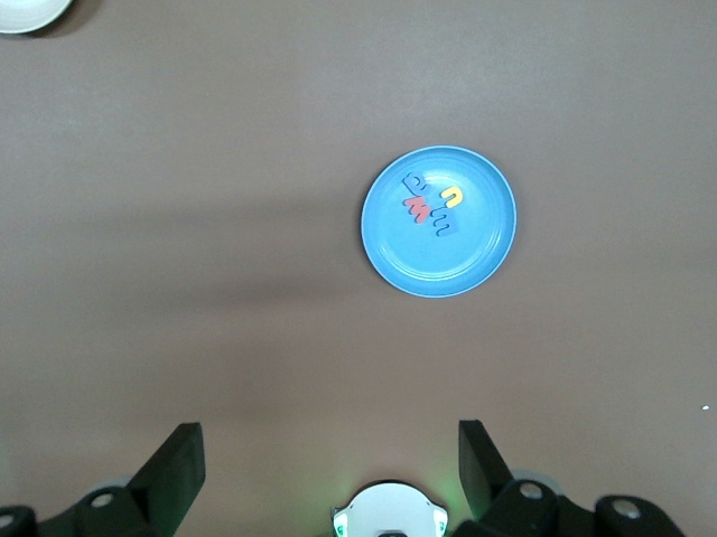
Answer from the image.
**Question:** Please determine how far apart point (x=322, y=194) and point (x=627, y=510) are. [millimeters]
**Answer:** 507 millimeters

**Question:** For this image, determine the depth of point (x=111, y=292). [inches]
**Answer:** 23.9 inches

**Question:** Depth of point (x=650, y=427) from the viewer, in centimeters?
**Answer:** 67.0 centimeters

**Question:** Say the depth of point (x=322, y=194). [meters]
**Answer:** 0.565 meters

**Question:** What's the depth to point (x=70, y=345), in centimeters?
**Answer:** 63.1 centimeters

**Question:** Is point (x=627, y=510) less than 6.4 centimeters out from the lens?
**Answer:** no

